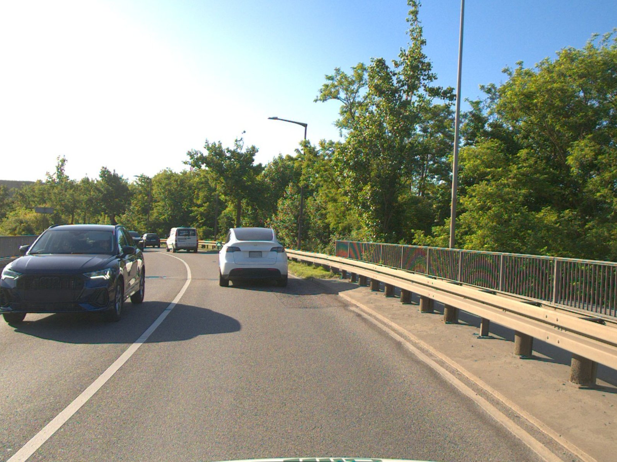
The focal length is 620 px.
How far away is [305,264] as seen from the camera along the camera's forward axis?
25314 mm

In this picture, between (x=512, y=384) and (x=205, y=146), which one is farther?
(x=205, y=146)

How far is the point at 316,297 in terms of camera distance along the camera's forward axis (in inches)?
568

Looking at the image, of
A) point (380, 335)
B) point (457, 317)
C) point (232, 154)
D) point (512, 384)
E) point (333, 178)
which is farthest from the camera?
point (232, 154)

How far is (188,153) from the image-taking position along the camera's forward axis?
45.1 meters

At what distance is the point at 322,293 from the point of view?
15162mm

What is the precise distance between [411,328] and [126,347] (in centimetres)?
407

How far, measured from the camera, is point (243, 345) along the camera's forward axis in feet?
26.8

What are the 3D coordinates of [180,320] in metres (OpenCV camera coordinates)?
(-2.17, 1.44, 10.55)

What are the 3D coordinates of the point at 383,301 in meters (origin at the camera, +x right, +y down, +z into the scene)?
(1.54, 1.38, 12.76)

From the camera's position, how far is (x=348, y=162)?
26.0m

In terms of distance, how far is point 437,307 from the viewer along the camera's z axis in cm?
1156

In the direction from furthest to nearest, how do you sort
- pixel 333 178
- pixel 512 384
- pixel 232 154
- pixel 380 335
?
pixel 232 154 → pixel 333 178 → pixel 380 335 → pixel 512 384

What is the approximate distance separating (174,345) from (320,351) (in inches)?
76.2

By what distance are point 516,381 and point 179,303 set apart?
8.47 metres

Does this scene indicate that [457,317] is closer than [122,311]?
Yes

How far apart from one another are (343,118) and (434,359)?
26164 millimetres

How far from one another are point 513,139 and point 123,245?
663 inches

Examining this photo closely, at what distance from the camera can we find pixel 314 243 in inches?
1726

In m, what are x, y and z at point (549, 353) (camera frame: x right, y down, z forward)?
(2.79, 1.36, 7.26)

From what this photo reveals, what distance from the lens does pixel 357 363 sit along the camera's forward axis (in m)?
7.18

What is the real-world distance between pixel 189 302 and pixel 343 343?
18.8 ft

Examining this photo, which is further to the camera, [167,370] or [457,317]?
[457,317]
